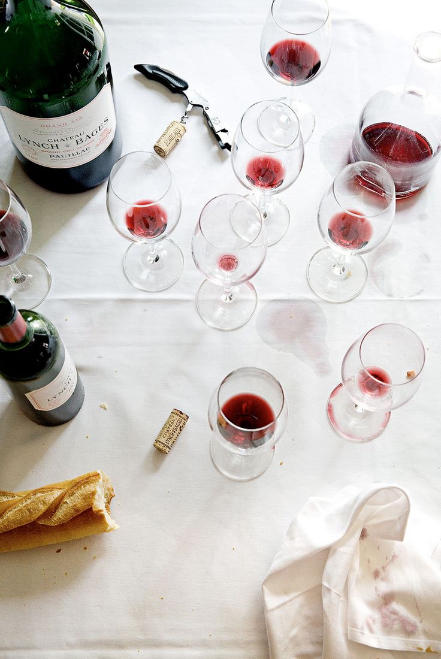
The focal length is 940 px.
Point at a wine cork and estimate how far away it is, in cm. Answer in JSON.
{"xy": [171, 431], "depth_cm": 91.8}
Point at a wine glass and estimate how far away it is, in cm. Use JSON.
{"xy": [268, 162], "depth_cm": 94.3}
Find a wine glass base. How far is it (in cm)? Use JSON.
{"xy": [354, 417], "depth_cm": 93.5}
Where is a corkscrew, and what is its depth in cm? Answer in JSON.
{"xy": [192, 103], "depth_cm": 104.8}
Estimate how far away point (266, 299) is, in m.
0.984
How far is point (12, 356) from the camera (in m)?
0.809
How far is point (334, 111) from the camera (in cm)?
106.9
